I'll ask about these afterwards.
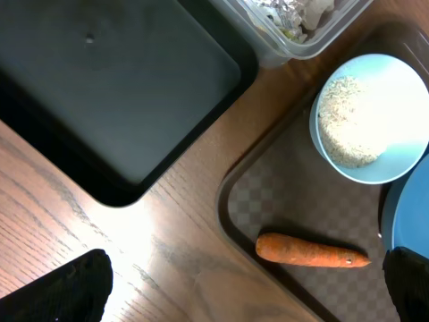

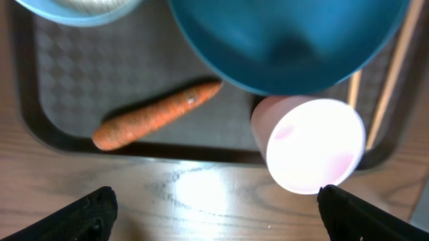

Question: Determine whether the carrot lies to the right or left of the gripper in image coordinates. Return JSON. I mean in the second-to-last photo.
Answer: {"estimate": "right"}

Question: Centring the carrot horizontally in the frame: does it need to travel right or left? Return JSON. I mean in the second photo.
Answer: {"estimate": "right"}

